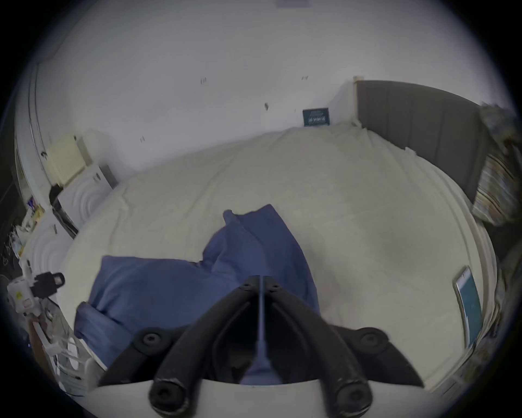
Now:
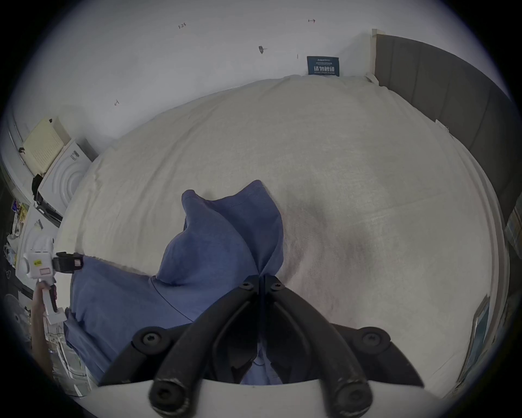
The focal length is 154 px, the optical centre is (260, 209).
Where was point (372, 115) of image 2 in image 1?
[349, 157]
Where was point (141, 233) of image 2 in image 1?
[189, 238]
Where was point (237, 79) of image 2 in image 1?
[248, 130]
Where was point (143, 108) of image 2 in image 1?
[166, 148]
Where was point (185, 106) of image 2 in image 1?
[206, 151]
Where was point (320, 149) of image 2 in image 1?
[308, 186]
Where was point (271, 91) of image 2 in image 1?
[276, 143]
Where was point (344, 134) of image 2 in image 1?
[325, 174]
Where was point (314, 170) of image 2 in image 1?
[304, 198]
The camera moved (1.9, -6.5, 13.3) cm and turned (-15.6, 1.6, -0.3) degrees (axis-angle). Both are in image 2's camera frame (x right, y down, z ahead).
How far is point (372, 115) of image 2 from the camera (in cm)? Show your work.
Match in image 1: (349, 157)
Lens distortion: too large to triangulate
Depth: about 26.1 cm
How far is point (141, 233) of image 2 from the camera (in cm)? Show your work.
Match in image 1: (189, 238)
Lens distortion: too large to triangulate
Depth: about 20.5 cm
